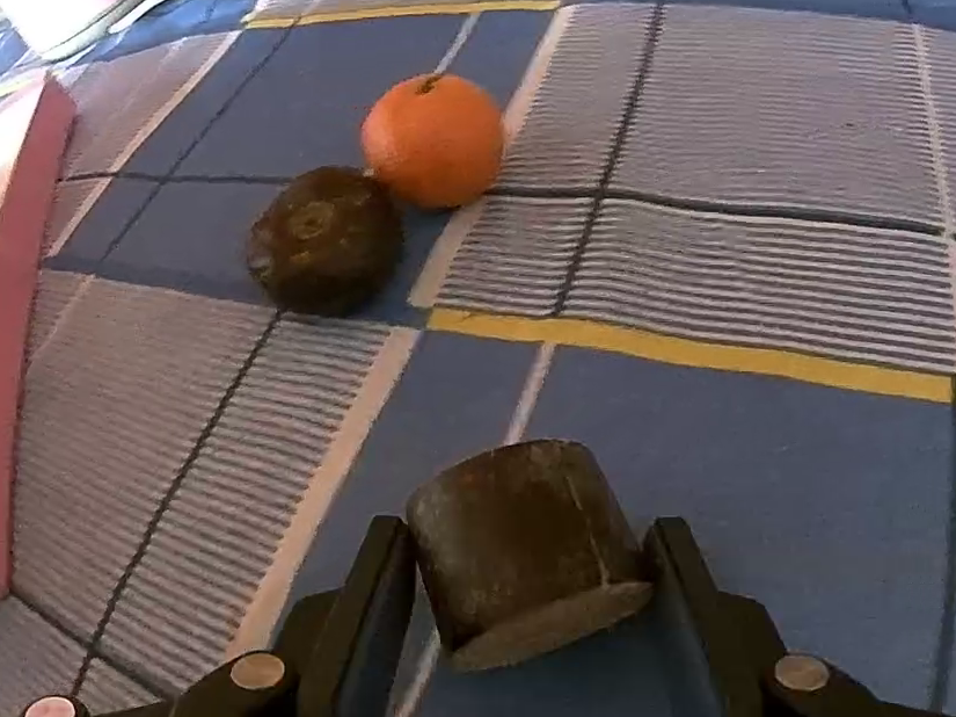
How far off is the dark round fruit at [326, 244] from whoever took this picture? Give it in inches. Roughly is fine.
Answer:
7
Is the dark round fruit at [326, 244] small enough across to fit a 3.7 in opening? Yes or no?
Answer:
Yes
